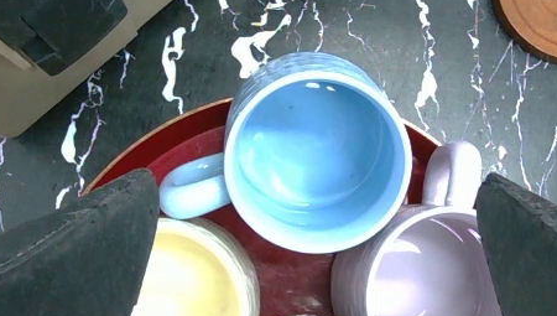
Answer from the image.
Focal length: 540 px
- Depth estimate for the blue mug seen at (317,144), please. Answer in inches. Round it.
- 13 inches.
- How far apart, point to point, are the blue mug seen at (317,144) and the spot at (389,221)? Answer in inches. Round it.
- 3 inches.
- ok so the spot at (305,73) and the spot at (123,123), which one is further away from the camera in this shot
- The spot at (123,123).
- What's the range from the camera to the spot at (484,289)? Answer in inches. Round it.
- 12 inches.
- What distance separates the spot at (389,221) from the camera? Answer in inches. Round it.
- 11 inches.
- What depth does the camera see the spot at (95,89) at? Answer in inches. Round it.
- 14 inches.
